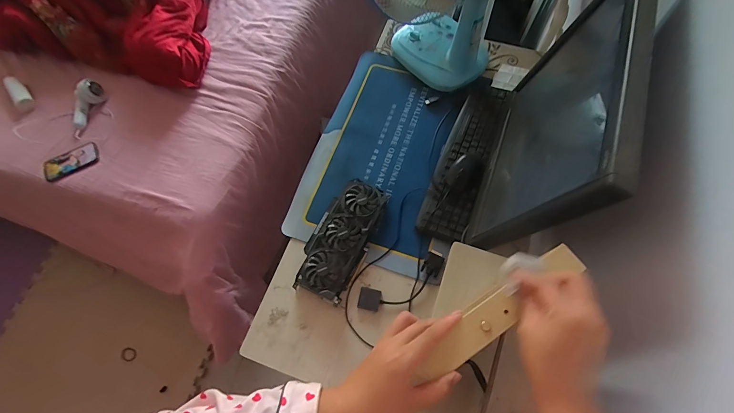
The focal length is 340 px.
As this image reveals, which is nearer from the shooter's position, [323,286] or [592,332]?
[592,332]

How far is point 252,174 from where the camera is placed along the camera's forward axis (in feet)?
3.864

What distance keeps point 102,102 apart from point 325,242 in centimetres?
104.6

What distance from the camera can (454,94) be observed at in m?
0.932

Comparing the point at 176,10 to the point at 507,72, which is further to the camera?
the point at 176,10

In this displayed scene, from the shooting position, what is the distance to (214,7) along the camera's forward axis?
53.54 inches

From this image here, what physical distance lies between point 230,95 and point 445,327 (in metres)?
1.103

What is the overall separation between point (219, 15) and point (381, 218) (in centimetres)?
115.3

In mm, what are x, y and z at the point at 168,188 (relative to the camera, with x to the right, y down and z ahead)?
(-631, -57, 1069)

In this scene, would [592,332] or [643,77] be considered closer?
[592,332]

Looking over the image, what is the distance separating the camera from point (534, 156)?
927mm

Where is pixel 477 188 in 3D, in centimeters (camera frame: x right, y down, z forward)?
(25.7, -4.3, 78.3)

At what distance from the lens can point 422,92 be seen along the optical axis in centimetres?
94.6

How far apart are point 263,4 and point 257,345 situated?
1304 millimetres

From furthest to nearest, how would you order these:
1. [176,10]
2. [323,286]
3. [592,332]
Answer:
[176,10]
[323,286]
[592,332]

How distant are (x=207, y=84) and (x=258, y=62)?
7.79 inches

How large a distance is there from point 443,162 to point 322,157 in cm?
30.7

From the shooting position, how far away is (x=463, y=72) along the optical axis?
0.905 m

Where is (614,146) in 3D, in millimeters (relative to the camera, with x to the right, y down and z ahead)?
(274, -67, 373)

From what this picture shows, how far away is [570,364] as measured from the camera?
0.994 feet

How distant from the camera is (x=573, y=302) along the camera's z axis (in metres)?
0.316

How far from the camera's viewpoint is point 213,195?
105.5 cm

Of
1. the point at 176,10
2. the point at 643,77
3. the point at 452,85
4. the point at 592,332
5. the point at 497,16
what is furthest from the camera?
the point at 497,16
